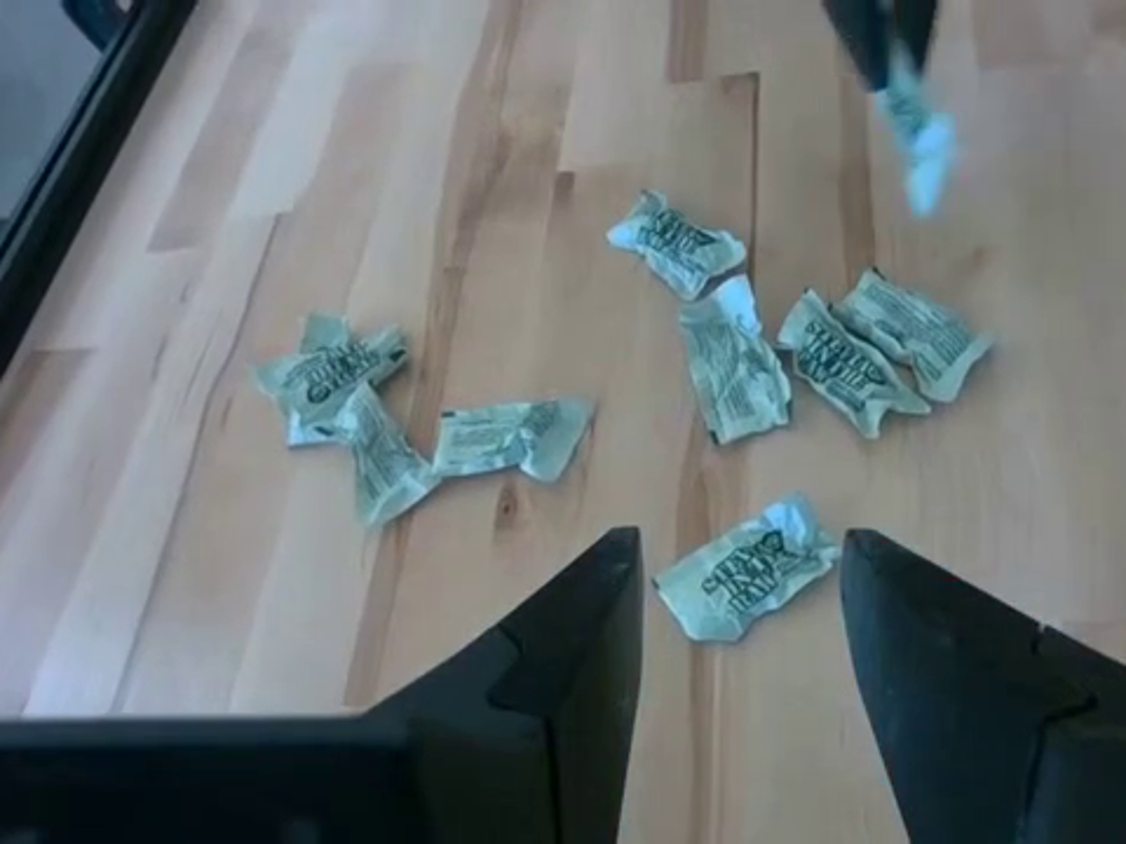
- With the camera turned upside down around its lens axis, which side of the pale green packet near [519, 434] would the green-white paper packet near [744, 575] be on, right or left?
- left
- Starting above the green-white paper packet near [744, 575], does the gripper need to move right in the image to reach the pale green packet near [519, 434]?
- no
